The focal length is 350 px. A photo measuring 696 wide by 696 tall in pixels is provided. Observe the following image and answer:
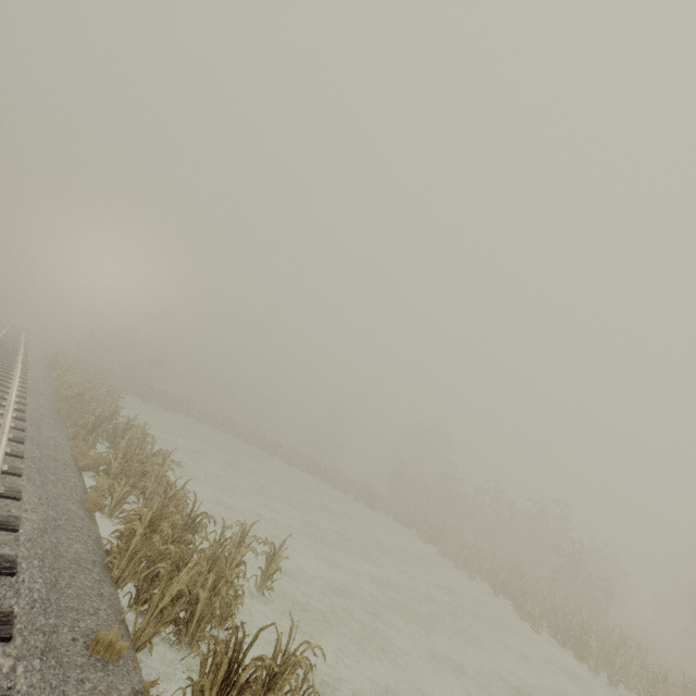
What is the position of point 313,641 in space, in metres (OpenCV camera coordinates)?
(-0.83, 7.06, 8.38)

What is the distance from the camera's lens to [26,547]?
5.24 m

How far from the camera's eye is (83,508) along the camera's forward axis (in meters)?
7.80

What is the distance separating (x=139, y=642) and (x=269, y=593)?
17.0ft

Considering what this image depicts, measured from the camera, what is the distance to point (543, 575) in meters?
28.6

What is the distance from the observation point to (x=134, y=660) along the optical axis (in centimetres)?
459

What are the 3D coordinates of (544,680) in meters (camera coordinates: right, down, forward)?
(6.69, 11.32, 11.86)

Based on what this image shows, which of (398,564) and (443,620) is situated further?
(398,564)

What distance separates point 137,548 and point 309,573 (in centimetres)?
775

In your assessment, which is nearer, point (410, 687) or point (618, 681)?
point (410, 687)

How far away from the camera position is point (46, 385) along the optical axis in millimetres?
19266

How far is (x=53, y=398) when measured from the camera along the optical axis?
16922 mm

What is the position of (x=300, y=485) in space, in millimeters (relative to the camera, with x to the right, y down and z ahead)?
(-4314, 12545, 31734)

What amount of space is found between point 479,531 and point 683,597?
1530 centimetres

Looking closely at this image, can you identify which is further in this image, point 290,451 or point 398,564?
point 290,451

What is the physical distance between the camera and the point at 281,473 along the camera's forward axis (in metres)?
33.7

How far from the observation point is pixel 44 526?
241 inches

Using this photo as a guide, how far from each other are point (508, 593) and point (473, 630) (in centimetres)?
769

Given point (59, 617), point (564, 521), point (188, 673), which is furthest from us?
point (564, 521)

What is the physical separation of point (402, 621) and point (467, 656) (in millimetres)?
2151

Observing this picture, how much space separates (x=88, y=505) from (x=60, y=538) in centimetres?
209

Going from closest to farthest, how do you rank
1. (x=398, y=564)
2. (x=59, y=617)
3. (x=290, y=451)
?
(x=59, y=617)
(x=398, y=564)
(x=290, y=451)

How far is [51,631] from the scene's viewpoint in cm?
414
